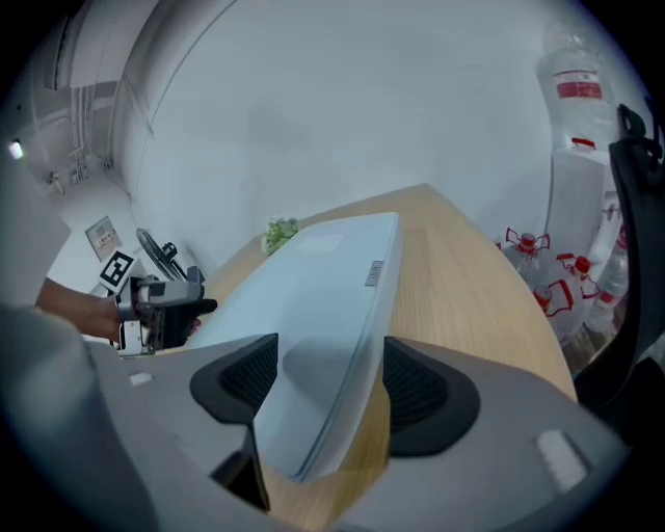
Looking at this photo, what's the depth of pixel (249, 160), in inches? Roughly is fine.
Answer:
29 in
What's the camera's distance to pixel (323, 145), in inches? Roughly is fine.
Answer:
24 in
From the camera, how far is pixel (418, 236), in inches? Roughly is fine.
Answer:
12 in
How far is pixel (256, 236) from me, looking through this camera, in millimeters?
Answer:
1041 mm
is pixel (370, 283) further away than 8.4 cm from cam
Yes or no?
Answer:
Yes
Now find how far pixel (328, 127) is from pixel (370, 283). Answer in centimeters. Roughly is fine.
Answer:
73 cm
